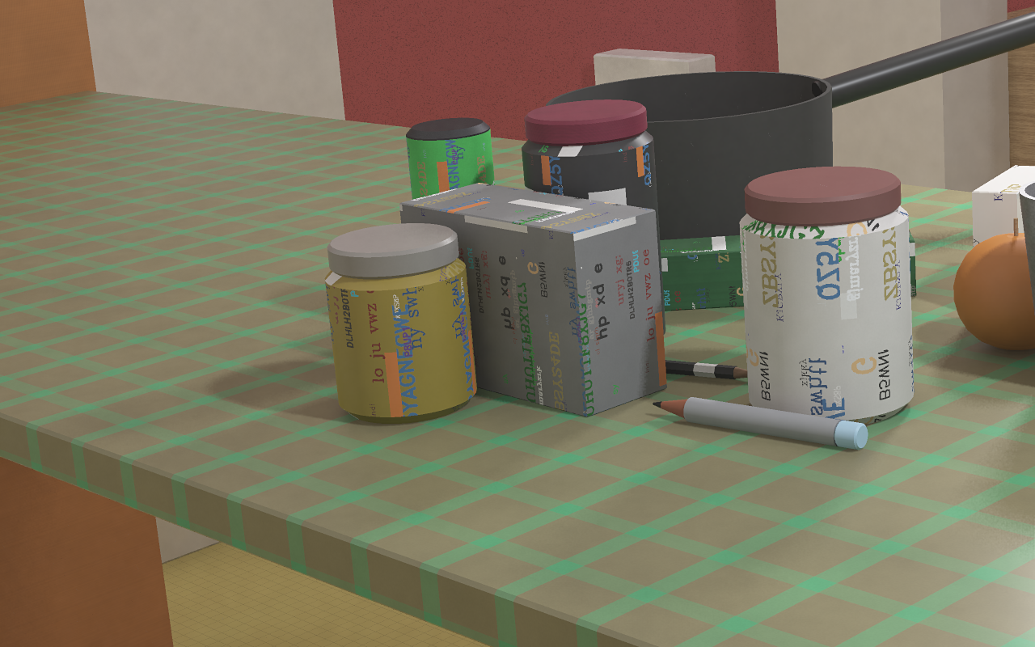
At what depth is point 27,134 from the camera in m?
2.219

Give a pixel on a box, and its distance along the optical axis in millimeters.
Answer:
(556,293), 1107 millimeters

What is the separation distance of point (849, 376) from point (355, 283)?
27.3cm

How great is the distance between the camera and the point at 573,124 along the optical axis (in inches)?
46.36

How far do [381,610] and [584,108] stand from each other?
5.576ft

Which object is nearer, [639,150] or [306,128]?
[639,150]

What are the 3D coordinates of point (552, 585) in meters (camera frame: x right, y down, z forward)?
(0.015, 0.116, 0.891)

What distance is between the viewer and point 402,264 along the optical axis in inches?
43.43

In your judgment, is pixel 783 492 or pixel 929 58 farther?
pixel 929 58

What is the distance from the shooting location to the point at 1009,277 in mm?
1134

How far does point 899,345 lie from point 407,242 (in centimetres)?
27.4

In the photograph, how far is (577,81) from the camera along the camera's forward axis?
421.8 centimetres

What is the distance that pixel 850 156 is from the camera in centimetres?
358.3

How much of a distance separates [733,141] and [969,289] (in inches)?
9.25

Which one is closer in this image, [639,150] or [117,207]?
[639,150]

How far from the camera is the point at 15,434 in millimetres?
1202

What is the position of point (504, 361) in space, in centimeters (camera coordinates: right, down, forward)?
(-0.8, 2.2, 115.7)

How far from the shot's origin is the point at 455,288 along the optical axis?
44.20 inches
